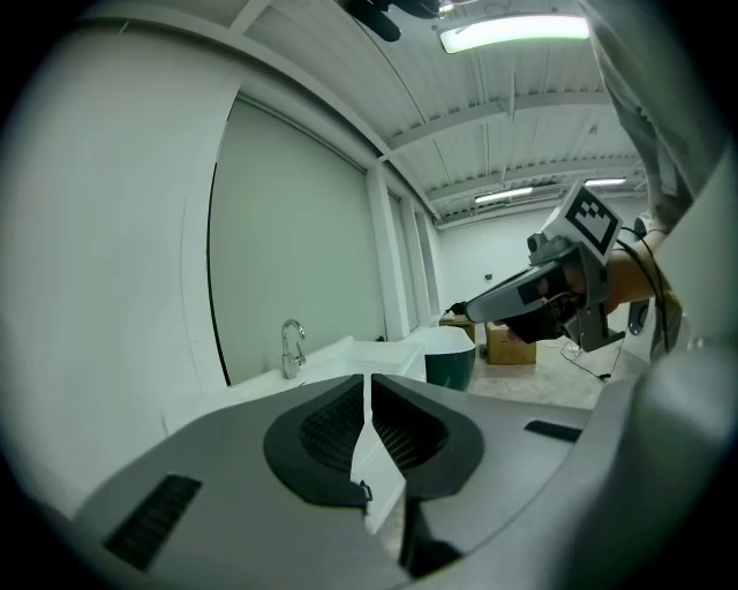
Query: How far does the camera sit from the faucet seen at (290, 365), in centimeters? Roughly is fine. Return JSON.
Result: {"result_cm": 68}
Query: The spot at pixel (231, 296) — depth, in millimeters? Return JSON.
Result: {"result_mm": 684}
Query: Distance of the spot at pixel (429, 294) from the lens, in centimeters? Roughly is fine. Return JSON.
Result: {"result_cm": 339}
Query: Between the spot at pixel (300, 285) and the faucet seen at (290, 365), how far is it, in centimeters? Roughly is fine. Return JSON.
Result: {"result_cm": 51}
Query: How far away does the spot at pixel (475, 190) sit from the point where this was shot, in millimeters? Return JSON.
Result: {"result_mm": 2713}
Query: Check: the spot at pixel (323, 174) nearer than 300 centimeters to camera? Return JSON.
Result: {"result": true}
